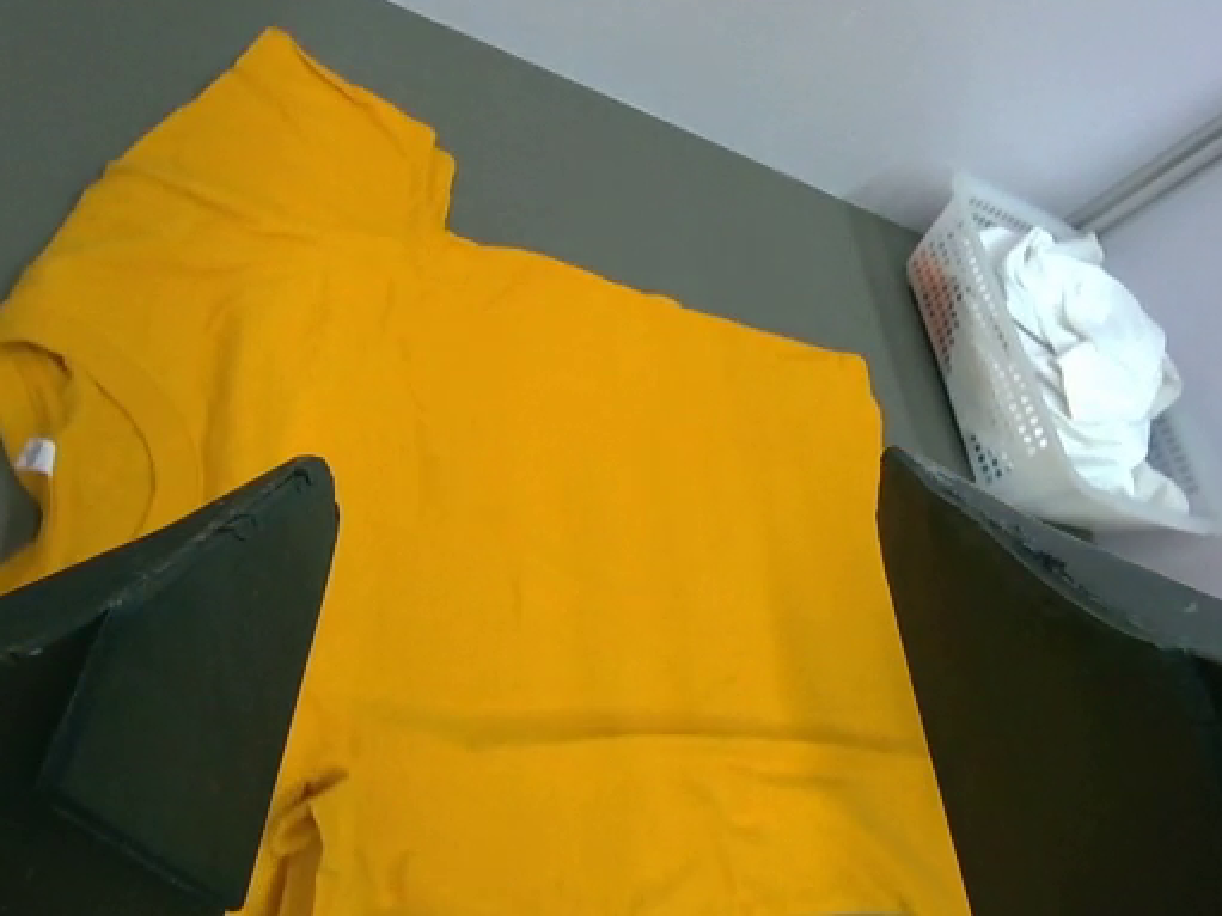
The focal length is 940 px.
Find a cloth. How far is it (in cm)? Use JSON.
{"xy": [1096, 350], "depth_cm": 83.9}
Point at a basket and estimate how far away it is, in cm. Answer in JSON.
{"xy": [1010, 441], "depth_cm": 79.7}
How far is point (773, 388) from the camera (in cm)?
73.9
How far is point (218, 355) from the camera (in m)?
0.486
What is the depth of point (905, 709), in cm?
63.9
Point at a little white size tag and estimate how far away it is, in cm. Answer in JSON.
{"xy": [39, 458], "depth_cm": 39.2}
